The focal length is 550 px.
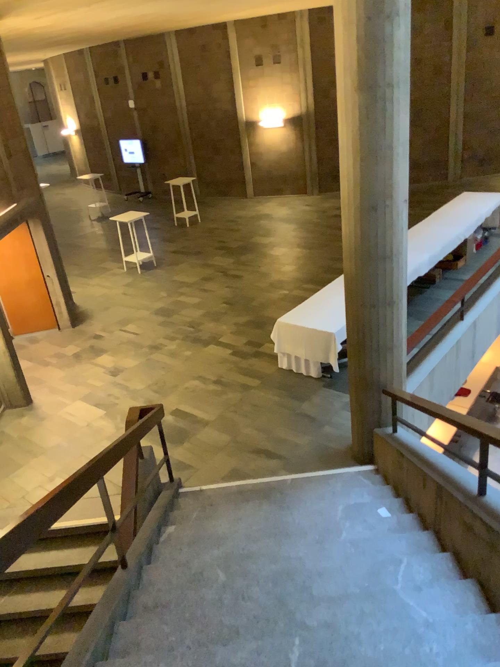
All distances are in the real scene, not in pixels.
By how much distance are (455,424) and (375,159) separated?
2104 millimetres

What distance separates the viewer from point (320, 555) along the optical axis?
3441 millimetres

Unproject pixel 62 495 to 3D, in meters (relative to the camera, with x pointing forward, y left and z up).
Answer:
(2.50, 0.85, -0.77)

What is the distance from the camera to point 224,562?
3520 millimetres

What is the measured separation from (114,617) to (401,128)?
377 cm

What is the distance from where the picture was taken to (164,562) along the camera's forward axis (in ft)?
11.9

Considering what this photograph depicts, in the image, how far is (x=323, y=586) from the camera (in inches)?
119

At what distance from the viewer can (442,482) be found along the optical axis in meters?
3.32

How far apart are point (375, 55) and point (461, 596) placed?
347 centimetres

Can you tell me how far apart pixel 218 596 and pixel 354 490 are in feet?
6.27

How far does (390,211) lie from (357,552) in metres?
2.54

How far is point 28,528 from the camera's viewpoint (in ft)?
6.87

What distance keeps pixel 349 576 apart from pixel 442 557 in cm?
59

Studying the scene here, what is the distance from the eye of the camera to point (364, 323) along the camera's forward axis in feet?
15.6

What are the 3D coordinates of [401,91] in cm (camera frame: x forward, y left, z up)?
(400, -111, 171)

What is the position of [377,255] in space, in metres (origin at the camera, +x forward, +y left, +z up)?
(4.49, -1.05, 0.58)

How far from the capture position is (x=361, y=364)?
16.2ft

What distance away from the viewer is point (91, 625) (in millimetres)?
2652
